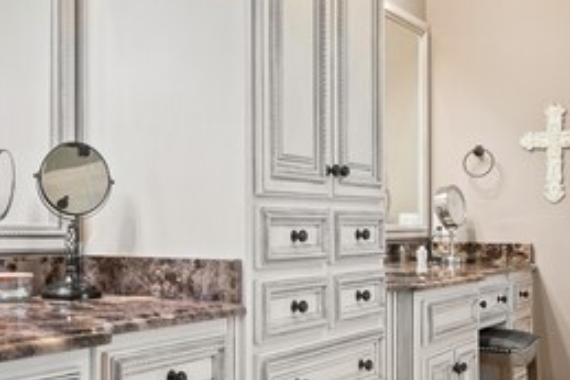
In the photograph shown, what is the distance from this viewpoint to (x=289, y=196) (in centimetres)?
210

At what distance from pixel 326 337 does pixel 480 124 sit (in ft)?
7.64

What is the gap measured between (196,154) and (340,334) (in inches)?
28.0

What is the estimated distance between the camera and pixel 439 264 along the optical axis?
386cm

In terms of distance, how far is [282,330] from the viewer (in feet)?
6.72

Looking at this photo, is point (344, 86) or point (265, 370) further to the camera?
point (344, 86)

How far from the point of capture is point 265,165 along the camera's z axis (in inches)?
78.3

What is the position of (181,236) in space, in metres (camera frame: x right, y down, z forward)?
(-0.27, 0.12, 2.01)

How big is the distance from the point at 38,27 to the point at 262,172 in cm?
77

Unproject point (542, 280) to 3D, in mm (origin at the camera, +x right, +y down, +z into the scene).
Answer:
(1230, 446, 4117)

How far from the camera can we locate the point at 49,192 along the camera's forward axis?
1989mm

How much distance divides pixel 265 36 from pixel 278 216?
455 mm

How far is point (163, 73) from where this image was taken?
2062 millimetres

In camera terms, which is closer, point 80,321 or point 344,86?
point 80,321

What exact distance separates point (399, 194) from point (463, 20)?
1.03 meters

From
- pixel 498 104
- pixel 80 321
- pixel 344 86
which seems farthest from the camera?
pixel 498 104

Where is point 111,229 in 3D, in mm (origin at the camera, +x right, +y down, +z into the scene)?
(-479, 109, 2119)

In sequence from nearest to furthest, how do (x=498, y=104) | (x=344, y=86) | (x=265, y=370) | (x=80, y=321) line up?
(x=80, y=321) < (x=265, y=370) < (x=344, y=86) < (x=498, y=104)

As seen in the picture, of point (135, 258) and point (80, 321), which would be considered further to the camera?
point (135, 258)

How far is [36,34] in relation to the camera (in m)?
2.13

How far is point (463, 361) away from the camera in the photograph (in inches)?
118

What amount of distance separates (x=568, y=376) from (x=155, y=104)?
2.84m

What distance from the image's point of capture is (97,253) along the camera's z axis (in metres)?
2.14
